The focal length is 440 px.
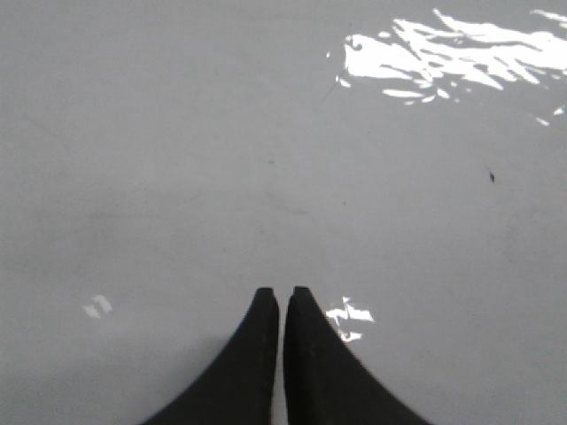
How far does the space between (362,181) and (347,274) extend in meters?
0.03

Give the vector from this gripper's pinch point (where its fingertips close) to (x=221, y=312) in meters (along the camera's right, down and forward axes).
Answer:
(-0.021, 0.007, 0.034)

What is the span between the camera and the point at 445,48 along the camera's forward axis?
162mm

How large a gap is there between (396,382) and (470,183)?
0.234 ft

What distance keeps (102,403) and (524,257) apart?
5.87 inches

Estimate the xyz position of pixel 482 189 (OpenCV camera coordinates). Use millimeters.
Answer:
(69, -2, 152)

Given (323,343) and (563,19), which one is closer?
(323,343)

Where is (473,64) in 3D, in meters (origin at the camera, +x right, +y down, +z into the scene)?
(0.069, -0.048, 0.161)

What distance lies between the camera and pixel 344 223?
152mm

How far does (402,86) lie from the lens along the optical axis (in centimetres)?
15.9

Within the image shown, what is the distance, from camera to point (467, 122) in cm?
15.6

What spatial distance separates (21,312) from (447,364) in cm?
14.4

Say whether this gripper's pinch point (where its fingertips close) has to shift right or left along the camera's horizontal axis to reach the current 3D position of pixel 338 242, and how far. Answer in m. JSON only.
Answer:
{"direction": "right", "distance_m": 0.019}

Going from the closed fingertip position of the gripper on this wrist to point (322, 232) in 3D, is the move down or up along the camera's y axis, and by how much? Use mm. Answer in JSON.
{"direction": "up", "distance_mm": 20}

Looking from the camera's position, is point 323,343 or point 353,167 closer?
point 323,343

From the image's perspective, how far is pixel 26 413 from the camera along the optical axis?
0.14 metres

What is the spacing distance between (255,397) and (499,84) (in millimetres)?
142

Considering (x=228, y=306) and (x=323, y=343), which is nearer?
(x=323, y=343)

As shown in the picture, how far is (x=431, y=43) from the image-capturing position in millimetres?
162

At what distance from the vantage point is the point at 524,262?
14.8cm

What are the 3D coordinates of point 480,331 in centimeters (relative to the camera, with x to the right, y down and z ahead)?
(6.5, 4.5, 14.5)

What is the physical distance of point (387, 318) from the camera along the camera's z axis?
0.15 m

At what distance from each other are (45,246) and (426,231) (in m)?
0.13

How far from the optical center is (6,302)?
152 millimetres

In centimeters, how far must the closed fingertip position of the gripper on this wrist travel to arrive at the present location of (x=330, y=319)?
3.7
